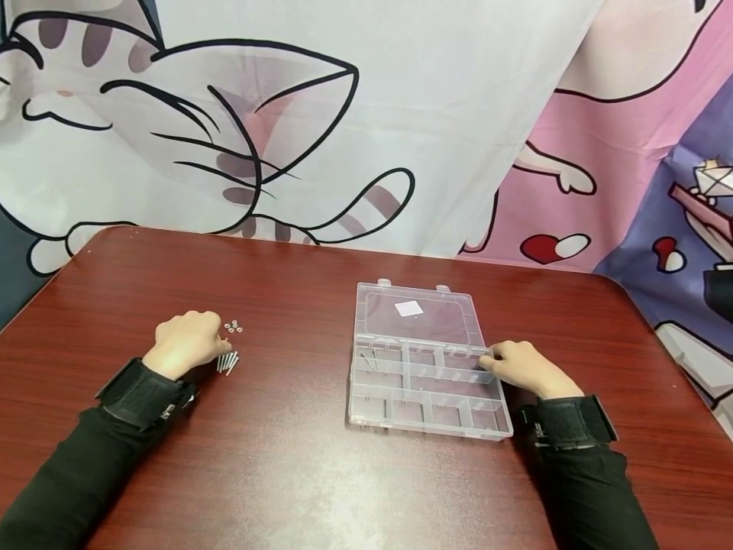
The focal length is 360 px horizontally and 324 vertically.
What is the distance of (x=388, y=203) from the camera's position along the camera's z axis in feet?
2.056

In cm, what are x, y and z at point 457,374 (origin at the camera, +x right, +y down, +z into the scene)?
(12.5, 15.2, 51.6)

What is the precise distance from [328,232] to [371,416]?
0.368m

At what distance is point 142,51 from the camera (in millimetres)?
446

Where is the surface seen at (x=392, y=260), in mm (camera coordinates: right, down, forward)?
(51, -32, 729)

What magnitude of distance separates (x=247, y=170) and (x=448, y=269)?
0.433 m

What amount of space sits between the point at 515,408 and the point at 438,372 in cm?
11.8

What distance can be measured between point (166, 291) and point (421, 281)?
0.457 m

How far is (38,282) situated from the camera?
52.7 cm

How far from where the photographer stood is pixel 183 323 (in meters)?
0.397

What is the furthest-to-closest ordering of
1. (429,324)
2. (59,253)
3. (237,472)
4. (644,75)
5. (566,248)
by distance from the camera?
1. (429,324)
2. (566,248)
3. (59,253)
4. (644,75)
5. (237,472)

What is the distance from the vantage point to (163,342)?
14.50 inches

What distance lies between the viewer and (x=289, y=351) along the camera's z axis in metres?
0.517

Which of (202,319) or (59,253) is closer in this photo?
(202,319)

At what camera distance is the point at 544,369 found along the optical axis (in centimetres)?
45.5

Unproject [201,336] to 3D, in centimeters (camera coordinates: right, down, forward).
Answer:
(-18.3, 7.5, 38.8)

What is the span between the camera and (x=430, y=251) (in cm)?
71.2

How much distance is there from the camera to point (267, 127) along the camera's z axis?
522mm

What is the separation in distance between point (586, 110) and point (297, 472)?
2.046 feet

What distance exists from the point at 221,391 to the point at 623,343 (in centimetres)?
62.7

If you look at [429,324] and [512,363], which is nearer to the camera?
[512,363]

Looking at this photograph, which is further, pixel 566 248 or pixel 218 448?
pixel 566 248

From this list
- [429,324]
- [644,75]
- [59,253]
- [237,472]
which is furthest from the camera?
[429,324]
